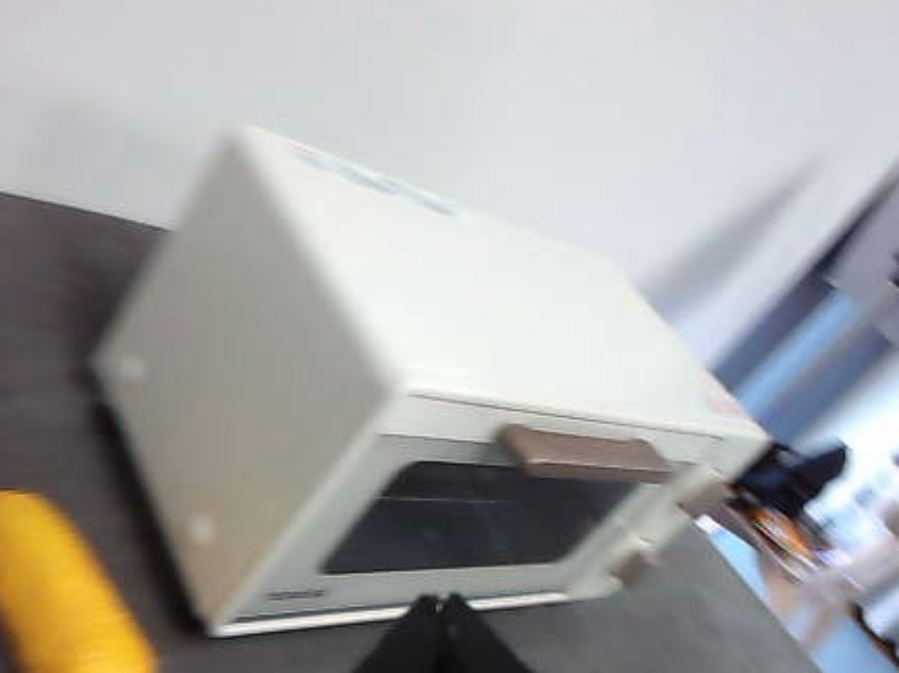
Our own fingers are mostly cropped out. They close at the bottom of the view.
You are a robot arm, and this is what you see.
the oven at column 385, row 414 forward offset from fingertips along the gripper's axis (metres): 0.280
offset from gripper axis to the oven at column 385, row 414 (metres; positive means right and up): (-0.024, -0.063)
